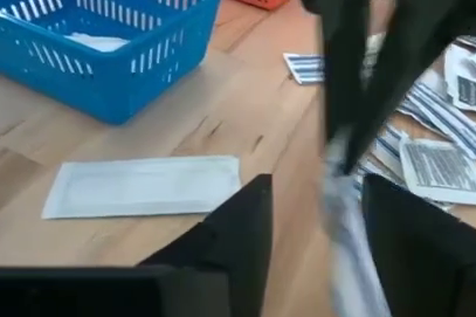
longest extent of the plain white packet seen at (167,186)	9.1 cm
